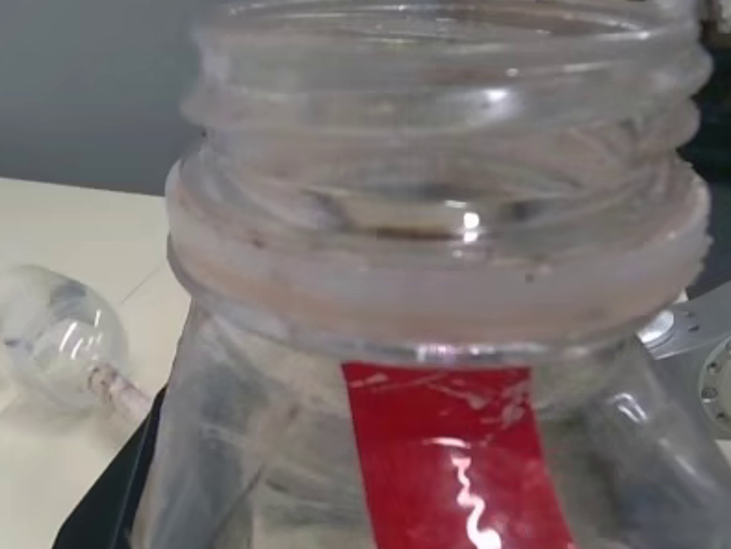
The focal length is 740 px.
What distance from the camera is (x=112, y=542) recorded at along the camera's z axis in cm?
6.5

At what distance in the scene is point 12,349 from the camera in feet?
1.18

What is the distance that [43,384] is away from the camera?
0.36 metres

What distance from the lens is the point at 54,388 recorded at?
358 millimetres

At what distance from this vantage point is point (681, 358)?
28.0cm

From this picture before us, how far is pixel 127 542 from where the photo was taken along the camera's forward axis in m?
0.07

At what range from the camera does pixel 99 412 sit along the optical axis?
14.85 inches

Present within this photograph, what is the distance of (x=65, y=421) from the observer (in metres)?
0.38

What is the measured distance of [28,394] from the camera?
1.211ft
